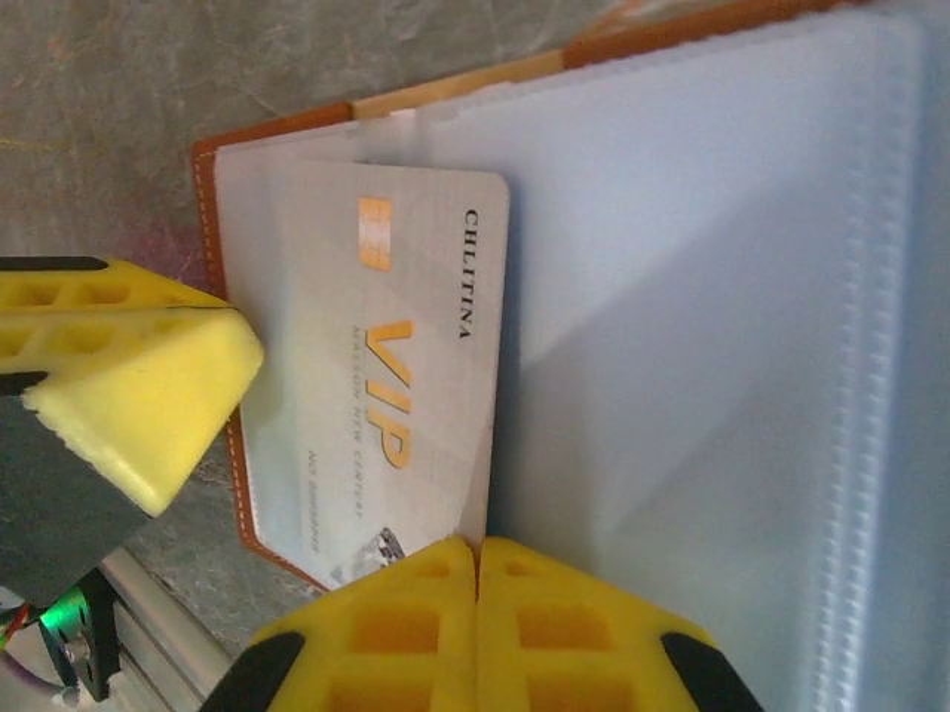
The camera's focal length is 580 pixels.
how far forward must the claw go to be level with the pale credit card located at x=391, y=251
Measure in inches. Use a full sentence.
Counting only the direction the gripper points, the pale credit card located at x=391, y=251 is ahead of the jaw tips by 0.9 in.
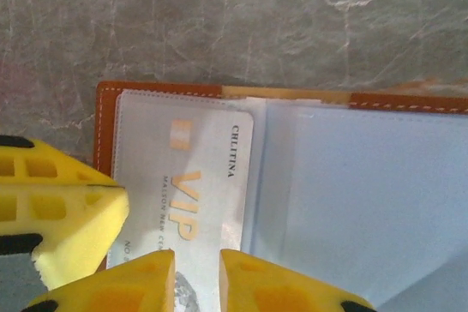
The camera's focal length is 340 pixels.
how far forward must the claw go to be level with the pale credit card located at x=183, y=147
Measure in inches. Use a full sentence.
Counting only the direction the gripper points, the pale credit card located at x=183, y=147 is ahead of the jaw tips by 1.7 in.
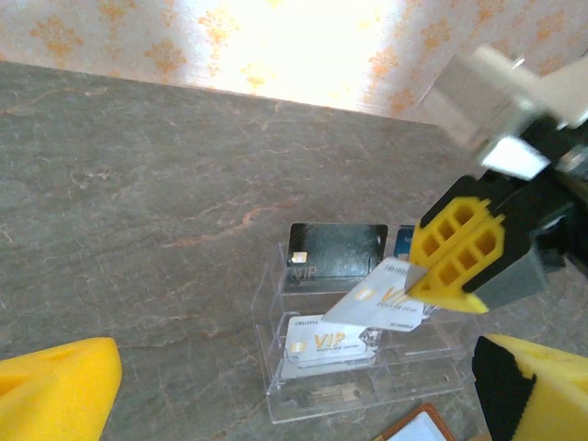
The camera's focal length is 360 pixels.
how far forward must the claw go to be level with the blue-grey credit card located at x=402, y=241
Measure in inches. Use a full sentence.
Counting only the direction the gripper points, the blue-grey credit card located at x=402, y=241 is ahead of the jaw tips by 7.9 in.
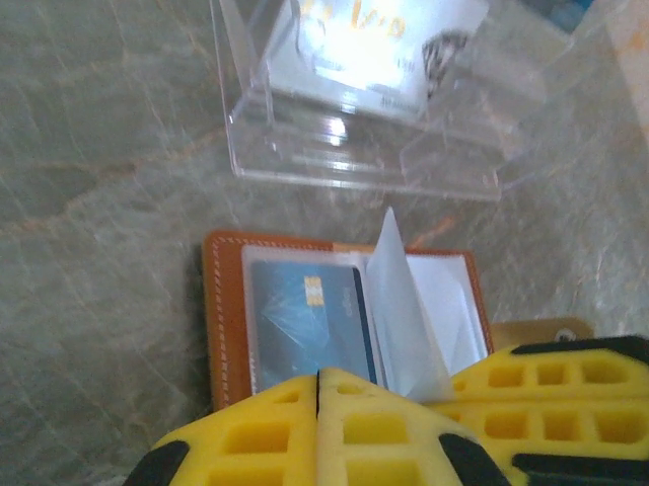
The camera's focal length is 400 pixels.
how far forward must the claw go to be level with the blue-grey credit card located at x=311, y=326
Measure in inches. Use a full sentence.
Counting only the direction the gripper points, the blue-grey credit card located at x=311, y=326 is ahead of the jaw tips by 1.8 in.
